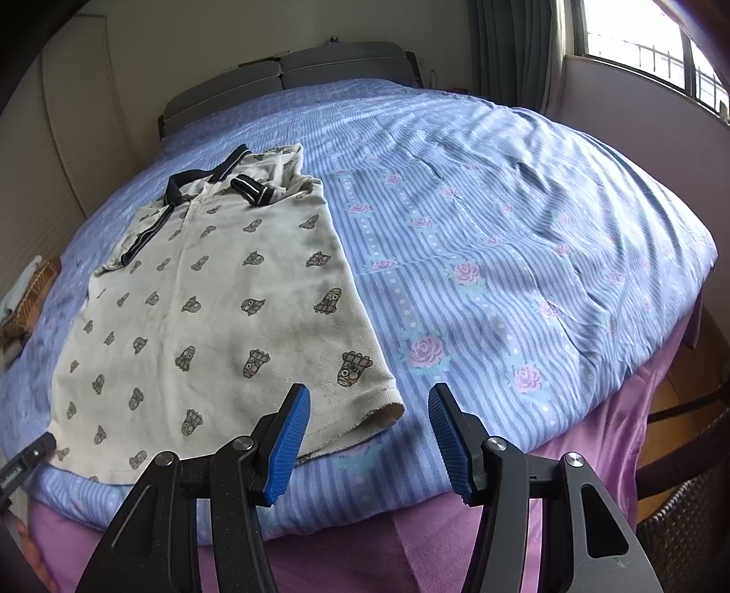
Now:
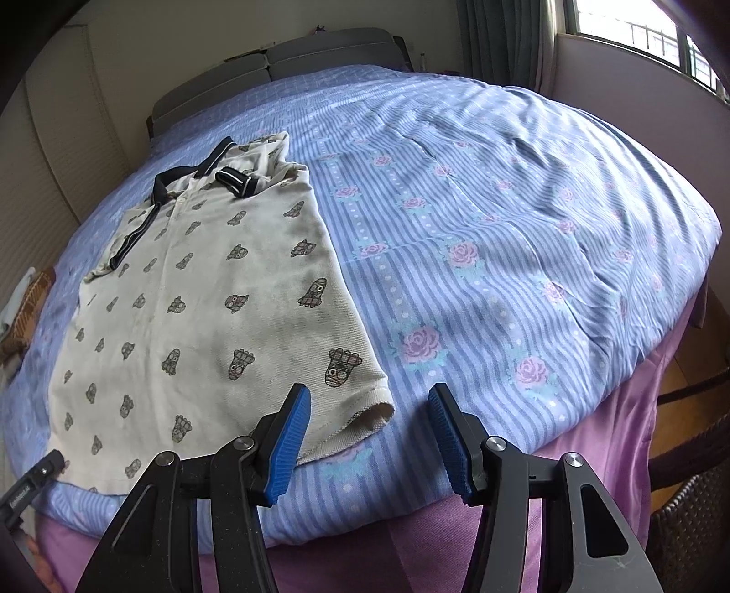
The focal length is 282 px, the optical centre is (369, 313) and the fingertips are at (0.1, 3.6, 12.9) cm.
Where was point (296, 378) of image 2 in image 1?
[311, 377]
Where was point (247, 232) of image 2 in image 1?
[263, 240]
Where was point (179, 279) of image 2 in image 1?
[194, 280]
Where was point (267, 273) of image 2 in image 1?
[284, 280]
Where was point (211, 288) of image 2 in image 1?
[227, 291]
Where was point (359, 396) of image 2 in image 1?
[371, 396]
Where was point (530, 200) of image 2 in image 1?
[530, 224]
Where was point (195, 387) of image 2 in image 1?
[209, 384]
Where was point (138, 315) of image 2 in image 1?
[151, 311]
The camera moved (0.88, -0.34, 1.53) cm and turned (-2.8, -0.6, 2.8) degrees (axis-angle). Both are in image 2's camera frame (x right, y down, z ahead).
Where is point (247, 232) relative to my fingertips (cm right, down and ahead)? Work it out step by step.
Same point in image 1: (263, 240)
Lens distortion: too large to triangulate
Depth ≈ 23.3 cm
Right of the camera ≈ -11.1 cm
Down from the camera ≈ -7.5 cm
From the fingertips = (right, down, depth) - fingertips = (-11.1, -7.5, 23.3) - (0.1, 3.6, 12.9) = (-11.2, -11.1, 10.4) cm
Would the fingertips close on that exact spot? no
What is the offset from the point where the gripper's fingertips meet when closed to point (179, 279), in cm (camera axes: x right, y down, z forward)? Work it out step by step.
Same point in image 1: (194, 280)
Lens distortion: too large to triangulate
Depth ≈ 21.6 cm
Right of the camera ≈ -17.5 cm
Down from the camera ≈ -3.2 cm
From the fingertips = (right, down, depth) - fingertips = (-17.5, -3.2, 21.6) - (0.1, 3.6, 12.9) = (-17.6, -6.8, 8.7) cm
Would the fingertips close on that exact spot? no
